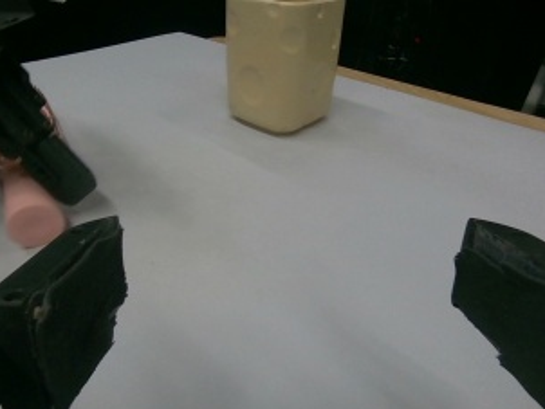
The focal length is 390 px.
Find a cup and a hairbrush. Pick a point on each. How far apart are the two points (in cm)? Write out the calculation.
Cup: at (282, 60), depth ≈ 31.0 cm
Hairbrush: at (35, 211), depth ≈ 22.7 cm
Difference in the image plane ≈ 19.3 cm
Depth difference = 31.0 - 22.7 = 8.3 cm
Straight-line distance = √(difference in the image plane² + depth difference²) = √(19.3² + 8.3²) = 21.0 cm
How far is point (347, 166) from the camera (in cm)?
31.4
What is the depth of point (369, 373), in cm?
17.1
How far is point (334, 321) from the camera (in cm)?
19.3
